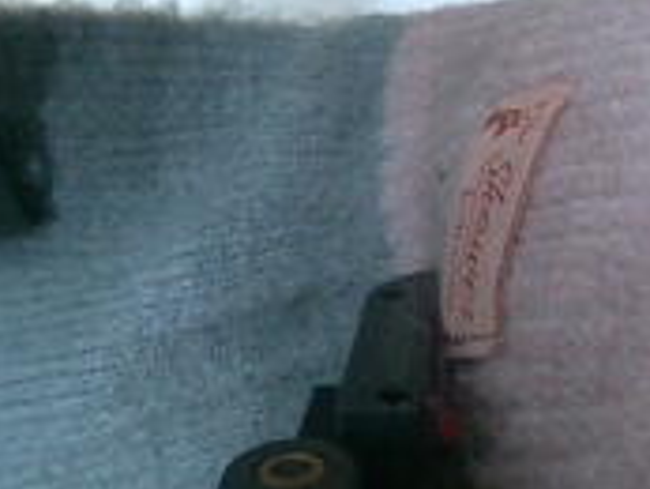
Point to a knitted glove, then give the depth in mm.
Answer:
(129,355), 120 mm

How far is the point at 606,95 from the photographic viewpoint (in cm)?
9.1

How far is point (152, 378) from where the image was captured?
118mm

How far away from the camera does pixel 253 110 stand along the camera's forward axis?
13.8 centimetres

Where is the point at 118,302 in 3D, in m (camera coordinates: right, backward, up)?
(-0.029, -0.124, -0.009)

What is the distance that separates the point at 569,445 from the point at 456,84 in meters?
0.058

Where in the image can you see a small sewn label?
(501, 220)

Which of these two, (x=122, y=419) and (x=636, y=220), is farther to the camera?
(x=122, y=419)

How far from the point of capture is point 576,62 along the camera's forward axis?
3.77 inches

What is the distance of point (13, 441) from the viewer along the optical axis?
0.397 feet

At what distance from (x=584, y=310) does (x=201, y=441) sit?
5.8 centimetres

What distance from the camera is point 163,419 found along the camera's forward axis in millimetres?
116

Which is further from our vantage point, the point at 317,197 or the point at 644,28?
the point at 317,197

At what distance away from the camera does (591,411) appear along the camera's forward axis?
0.076 meters

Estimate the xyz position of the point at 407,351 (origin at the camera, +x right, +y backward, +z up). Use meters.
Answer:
(0.009, -0.083, -0.011)

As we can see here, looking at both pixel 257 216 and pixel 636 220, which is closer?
pixel 636 220

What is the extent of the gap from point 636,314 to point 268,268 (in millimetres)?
57

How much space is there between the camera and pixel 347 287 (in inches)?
4.50
